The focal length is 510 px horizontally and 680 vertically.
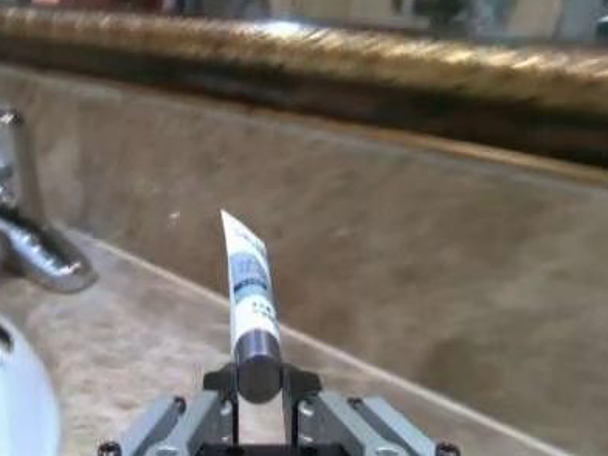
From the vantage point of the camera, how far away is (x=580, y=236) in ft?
0.98

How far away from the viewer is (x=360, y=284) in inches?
14.46

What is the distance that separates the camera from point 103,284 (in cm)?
44.0

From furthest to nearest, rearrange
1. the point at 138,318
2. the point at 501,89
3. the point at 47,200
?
the point at 47,200 > the point at 138,318 > the point at 501,89

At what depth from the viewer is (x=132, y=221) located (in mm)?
471

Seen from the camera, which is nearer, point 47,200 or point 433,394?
point 433,394

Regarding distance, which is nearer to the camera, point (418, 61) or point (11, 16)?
point (418, 61)

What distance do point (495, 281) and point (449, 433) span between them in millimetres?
77

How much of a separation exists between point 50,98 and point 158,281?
7.67 inches

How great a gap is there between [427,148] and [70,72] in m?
0.35

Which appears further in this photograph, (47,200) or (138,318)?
(47,200)

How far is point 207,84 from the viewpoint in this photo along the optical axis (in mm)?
393

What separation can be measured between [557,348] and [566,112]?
104 millimetres

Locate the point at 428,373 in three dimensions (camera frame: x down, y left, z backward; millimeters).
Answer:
(74, -82, -356)

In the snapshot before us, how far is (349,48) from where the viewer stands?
324 millimetres

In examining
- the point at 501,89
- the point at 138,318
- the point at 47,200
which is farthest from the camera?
the point at 47,200

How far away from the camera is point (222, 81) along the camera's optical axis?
38.5cm

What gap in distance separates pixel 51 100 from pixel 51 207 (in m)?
0.09

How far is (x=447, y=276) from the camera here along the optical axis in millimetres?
338

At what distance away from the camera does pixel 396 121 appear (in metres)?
0.33

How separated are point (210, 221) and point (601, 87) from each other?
10.86 inches

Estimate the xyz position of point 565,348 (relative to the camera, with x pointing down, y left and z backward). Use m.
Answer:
(0.052, -0.149, -0.314)

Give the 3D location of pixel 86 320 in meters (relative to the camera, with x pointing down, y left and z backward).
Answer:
(0.057, 0.179, -0.392)
